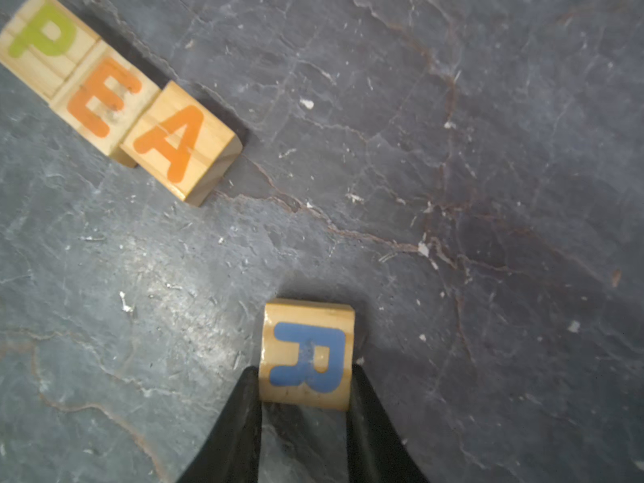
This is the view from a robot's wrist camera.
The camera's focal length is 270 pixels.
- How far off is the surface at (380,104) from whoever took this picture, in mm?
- 111 mm.
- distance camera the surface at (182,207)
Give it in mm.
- 105 mm.
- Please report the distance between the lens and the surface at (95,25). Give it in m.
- 0.105 m.
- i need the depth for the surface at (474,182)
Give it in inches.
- 4.4 in.
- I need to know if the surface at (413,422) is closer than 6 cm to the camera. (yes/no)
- No.
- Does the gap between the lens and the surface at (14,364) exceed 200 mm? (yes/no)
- No.
